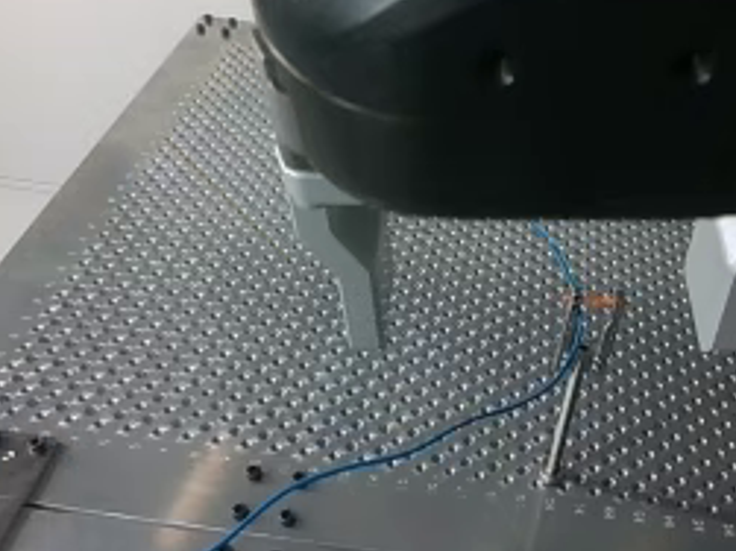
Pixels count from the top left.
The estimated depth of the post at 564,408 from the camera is 56.2 centimetres.
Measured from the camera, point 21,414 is 63.9 centimetres away.
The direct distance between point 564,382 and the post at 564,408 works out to 9.0 centimetres.
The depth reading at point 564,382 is 65.0 centimetres.
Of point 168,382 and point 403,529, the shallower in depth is point 403,529.
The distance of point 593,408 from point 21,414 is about 40.1 centimetres.
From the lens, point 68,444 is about 62.0 centimetres away.
